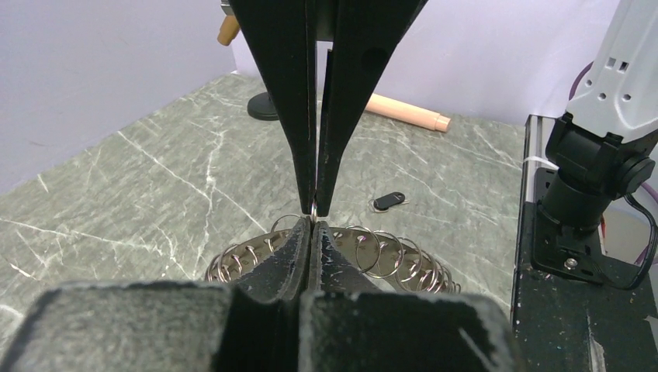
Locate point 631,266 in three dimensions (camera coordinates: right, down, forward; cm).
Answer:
(33.7, 8.8, 36.8)

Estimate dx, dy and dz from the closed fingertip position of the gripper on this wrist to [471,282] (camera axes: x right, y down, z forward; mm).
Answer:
(164, 87, 217)

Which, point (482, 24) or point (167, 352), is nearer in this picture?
point (167, 352)

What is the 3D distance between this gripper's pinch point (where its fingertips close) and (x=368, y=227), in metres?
0.29

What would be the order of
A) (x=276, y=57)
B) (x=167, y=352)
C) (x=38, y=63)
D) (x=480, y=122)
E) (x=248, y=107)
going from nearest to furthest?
(x=167, y=352)
(x=276, y=57)
(x=38, y=63)
(x=480, y=122)
(x=248, y=107)

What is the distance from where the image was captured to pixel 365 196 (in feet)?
1.57

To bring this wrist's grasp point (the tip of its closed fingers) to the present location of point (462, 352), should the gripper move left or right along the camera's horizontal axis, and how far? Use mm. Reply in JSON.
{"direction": "right", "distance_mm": 18}

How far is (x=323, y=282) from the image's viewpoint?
80 millimetres

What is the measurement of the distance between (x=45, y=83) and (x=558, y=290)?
0.76 meters

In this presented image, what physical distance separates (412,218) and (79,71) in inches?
23.45

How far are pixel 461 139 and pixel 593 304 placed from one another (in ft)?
1.07

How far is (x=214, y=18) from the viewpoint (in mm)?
786

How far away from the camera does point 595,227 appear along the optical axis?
401 mm

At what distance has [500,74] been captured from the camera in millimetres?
623

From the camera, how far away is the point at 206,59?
797 mm

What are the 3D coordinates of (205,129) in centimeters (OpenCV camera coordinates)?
(-23.5, -11.2, 64.0)

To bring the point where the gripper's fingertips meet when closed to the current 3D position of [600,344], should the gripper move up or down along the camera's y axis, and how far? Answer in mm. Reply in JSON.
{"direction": "down", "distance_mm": 127}

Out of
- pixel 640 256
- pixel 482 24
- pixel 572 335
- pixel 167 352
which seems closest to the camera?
pixel 167 352

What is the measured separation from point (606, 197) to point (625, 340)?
14.6 centimetres

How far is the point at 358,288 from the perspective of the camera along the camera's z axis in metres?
0.08

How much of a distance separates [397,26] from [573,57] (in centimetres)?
63.9

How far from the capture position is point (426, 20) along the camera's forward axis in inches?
24.41

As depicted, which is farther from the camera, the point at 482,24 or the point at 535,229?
the point at 482,24

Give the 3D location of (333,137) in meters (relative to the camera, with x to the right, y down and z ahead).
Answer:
(0.002, -0.018, 0.118)

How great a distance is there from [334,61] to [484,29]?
614 mm

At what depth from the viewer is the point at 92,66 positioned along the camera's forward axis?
57.7 centimetres

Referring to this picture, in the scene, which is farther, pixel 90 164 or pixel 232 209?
pixel 90 164
